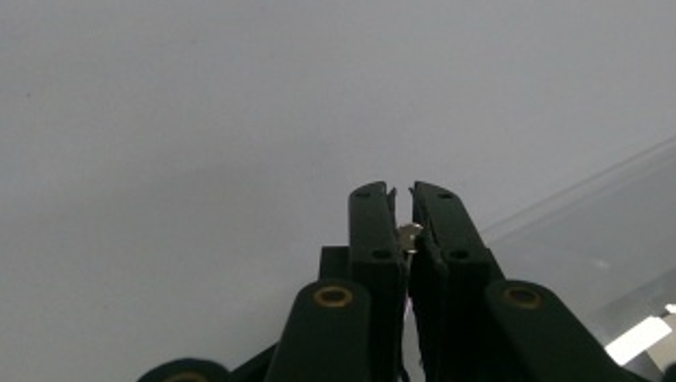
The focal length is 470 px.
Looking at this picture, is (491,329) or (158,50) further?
(158,50)

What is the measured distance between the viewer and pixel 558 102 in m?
0.178

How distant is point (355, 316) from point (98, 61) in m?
0.139

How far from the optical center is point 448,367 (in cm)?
8.0

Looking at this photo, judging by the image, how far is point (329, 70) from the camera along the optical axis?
6.71 inches

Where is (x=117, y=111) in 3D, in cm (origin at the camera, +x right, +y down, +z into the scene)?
(-7.2, -2.6, 15.5)

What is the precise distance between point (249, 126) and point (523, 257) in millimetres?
102

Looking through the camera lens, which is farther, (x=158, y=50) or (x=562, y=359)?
(x=158, y=50)

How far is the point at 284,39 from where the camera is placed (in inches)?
6.79

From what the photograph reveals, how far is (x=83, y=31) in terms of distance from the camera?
164 millimetres

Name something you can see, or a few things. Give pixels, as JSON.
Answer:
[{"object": "small metal pin", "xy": [409, 232]}]

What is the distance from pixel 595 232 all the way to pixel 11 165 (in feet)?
0.627

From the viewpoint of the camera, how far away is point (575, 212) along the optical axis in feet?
0.533

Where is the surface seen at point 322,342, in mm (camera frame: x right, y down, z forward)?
(-2, 20, 63)

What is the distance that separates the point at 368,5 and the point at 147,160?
0.101 m

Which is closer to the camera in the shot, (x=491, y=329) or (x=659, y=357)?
(x=491, y=329)

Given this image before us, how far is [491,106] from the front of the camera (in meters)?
0.173

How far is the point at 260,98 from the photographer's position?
6.42 inches
